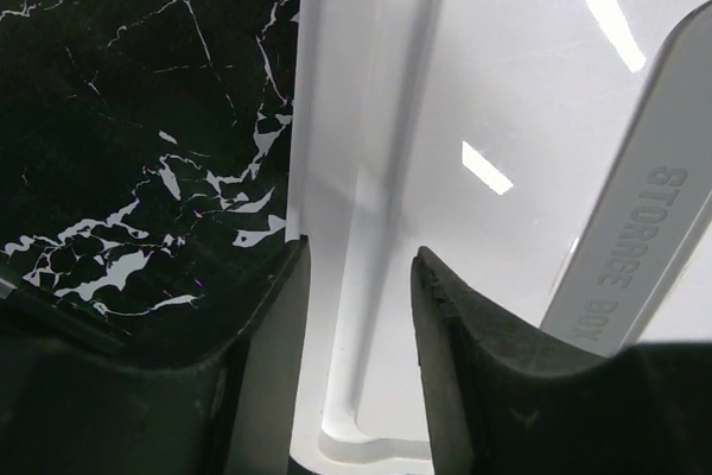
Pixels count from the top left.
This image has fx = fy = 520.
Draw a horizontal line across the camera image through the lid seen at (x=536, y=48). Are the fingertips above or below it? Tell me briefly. The fingertips appear below the lid seen at (x=536, y=48) in the camera image.
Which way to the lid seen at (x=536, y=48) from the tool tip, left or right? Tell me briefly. Right, no doubt.
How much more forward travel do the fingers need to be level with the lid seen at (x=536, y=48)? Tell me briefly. 1.2 inches more.
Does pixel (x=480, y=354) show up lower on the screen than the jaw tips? Yes.
